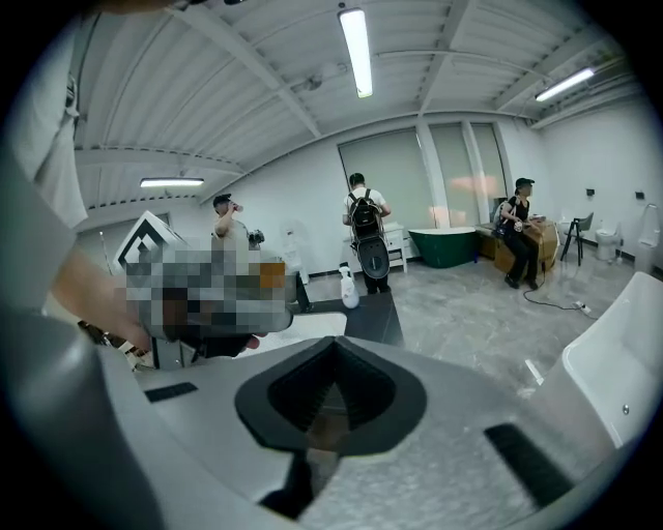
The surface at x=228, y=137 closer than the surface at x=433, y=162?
Yes
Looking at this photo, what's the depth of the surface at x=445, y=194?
Maybe 8.2 ft.
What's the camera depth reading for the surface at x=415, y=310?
The surface at x=415, y=310 sits about 5.1 ft away.
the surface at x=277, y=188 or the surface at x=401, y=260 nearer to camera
It looks like the surface at x=401, y=260 is nearer.
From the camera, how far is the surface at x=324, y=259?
Roughly 11.0 ft.
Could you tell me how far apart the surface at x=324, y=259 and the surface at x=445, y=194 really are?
I'd say 9.2 ft.
